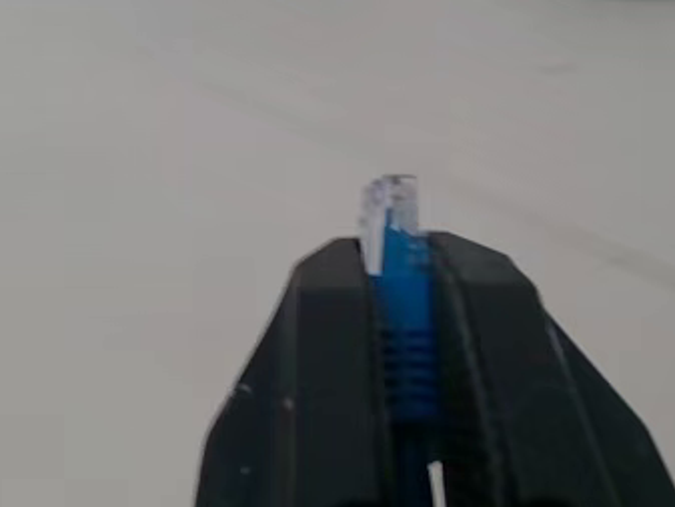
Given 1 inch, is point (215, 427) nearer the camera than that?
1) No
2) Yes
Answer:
1
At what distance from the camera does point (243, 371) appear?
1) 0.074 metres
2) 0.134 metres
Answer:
1
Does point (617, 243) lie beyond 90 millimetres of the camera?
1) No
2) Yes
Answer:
2
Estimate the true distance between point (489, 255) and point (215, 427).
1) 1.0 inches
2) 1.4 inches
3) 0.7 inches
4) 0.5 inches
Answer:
2
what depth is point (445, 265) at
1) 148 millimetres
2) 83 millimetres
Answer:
2
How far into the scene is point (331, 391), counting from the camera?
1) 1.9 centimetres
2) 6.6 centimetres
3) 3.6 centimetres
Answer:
2
